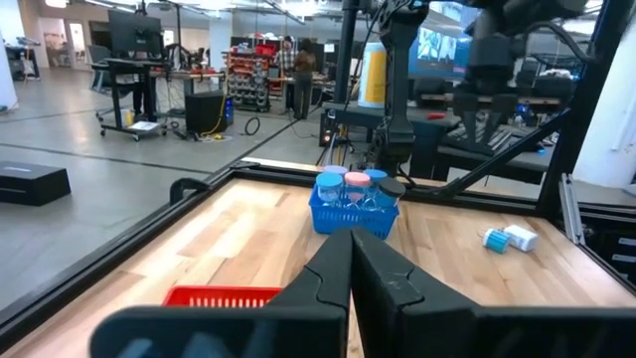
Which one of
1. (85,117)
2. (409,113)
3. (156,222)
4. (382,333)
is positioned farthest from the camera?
(85,117)

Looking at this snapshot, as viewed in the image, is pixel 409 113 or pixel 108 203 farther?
pixel 108 203

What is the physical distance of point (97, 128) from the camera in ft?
13.895

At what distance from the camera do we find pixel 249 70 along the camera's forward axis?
5034 millimetres

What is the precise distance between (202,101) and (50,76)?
3.080 metres

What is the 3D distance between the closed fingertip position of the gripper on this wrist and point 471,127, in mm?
383

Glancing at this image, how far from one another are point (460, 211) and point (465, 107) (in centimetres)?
33.8

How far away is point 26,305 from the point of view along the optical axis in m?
0.334

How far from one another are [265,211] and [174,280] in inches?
9.39

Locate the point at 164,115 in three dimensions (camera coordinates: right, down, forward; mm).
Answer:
(-2158, -911, 4417)

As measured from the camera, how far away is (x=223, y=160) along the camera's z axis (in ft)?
11.560

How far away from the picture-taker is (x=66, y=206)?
227.9 cm

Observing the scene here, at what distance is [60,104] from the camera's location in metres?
4.830

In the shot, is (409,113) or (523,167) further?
(409,113)

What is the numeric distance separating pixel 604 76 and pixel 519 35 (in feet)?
1.120

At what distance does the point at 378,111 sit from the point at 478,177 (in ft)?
1.458

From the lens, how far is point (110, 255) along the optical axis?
0.430 meters

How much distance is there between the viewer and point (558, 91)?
39.1 centimetres

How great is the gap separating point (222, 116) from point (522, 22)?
4.418 m

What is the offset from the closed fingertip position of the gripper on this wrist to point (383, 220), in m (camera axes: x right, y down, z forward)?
(0.094, 0.045, 0.429)

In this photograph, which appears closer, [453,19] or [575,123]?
[575,123]

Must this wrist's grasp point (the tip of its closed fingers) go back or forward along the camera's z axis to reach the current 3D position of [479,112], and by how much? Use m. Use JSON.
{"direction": "forward", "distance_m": 0.315}

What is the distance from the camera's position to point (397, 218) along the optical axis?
646 millimetres

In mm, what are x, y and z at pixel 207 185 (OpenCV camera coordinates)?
(-232, 7, 657)

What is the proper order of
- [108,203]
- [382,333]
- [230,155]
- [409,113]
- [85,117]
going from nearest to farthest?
[382,333], [409,113], [108,203], [230,155], [85,117]

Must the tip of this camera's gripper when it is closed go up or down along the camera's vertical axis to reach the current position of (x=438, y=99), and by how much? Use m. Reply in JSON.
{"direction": "up", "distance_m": 0.139}

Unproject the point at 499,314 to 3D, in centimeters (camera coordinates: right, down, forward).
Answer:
(2.0, 1.5, 3.5)
